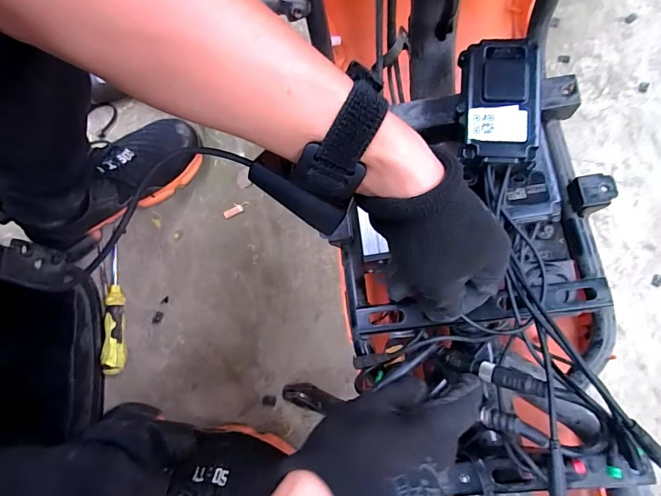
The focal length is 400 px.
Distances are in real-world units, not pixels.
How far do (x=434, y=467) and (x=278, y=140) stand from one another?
19.9 centimetres

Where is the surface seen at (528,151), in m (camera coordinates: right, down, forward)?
(0.155, -0.075, 0.309)

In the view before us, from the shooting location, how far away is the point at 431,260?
0.745ft

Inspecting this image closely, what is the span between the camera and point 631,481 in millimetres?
276

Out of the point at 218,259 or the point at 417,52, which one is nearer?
the point at 417,52

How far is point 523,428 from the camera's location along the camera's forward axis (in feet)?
0.92

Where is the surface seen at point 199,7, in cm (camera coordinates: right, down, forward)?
(-5.6, -10.4, 17.1)

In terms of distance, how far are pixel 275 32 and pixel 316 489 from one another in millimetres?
229

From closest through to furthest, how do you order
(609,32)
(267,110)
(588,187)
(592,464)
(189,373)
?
(267,110) → (592,464) → (588,187) → (189,373) → (609,32)

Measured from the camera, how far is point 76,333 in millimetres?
544

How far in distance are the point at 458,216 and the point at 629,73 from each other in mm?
648

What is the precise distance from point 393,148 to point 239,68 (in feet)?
0.27

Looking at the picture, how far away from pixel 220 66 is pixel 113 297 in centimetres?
48.0

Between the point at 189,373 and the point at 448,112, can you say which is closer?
the point at 448,112

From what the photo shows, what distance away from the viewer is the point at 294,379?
549 millimetres

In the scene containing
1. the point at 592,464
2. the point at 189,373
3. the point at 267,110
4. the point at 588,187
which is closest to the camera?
the point at 267,110

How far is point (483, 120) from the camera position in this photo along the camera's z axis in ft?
1.03

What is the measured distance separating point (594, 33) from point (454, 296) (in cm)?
66.4

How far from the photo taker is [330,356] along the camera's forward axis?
1.819ft

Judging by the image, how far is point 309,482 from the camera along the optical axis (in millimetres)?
211

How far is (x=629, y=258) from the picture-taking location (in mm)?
580

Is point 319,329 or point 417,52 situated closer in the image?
point 417,52

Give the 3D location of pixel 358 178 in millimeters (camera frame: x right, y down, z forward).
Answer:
(16, -38, 216)
